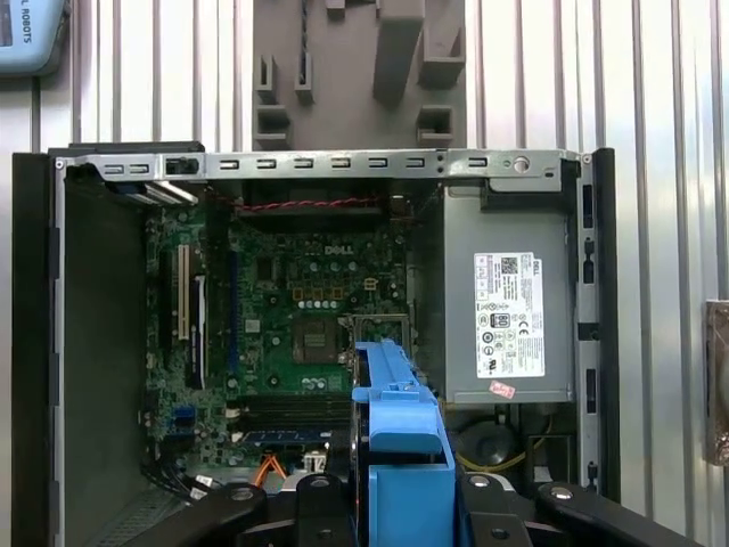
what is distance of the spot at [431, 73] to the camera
41.7 cm

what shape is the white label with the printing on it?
a rectangle

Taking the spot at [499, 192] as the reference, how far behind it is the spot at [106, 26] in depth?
17.2 cm

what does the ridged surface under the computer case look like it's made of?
metal, maybe aluminium

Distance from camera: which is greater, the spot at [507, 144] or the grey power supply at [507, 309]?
the spot at [507, 144]

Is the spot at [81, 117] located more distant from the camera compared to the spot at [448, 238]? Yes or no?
yes

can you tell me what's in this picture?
an open dell desktop computer lying on a ridged metal surface, with its green circuit board showing and a robot gripper holding a blue part over it.

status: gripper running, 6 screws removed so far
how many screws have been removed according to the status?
6 screws

